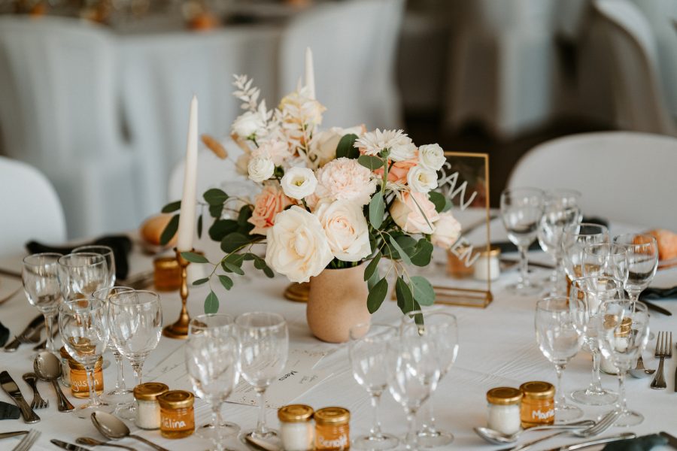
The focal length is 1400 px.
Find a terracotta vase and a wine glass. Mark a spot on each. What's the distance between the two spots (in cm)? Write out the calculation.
Terracotta vase: pixel (337, 303), depth ≈ 201.8 cm
Wine glass: pixel (262, 358), depth ≈ 174.6 cm
Difference in the image plane ≈ 10.8 cm
Depth difference = 201.8 - 174.6 = 27.2 cm
Straight-line distance = sqrt(difference in the image plane^2 + depth difference^2) = sqrt(10.8^2 + 27.2^2) = 29.3 cm
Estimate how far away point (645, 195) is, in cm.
285.1
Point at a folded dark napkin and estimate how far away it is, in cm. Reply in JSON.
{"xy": [106, 240], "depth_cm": 249.2}
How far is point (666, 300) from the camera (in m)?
2.205
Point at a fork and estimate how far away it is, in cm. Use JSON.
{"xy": [663, 355], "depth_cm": 197.4}
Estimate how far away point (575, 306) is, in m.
1.831
